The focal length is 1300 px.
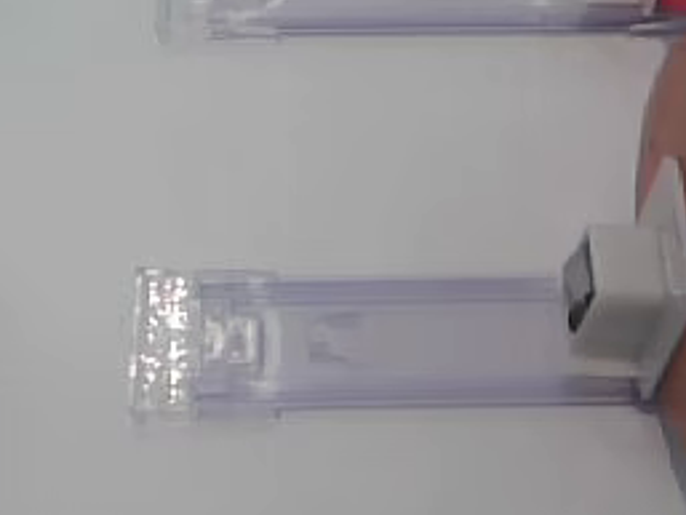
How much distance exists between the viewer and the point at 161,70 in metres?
0.371

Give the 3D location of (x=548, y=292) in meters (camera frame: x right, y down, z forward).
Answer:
(0.053, 0.009, 0.341)

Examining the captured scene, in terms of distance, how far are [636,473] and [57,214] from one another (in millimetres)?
160

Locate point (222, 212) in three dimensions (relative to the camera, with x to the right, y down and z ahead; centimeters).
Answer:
(-3.2, -1.2, 35.1)

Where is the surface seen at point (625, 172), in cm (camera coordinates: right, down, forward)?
(7.7, -2.3, 35.9)

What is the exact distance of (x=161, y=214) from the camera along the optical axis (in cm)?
35.0

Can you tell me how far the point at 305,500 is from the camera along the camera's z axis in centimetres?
31.8

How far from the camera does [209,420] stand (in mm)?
325

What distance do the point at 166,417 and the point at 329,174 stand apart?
78mm

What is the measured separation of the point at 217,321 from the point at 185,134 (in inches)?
2.22

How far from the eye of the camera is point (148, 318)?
33.6cm

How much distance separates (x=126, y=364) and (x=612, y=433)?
119 millimetres

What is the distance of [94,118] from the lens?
36.3 cm

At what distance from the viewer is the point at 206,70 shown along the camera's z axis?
371mm

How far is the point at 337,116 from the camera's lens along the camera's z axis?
365mm

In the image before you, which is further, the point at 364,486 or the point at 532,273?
the point at 532,273

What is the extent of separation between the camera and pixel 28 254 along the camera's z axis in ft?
1.129

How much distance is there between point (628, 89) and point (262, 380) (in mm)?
134

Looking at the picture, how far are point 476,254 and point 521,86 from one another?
0.183 ft
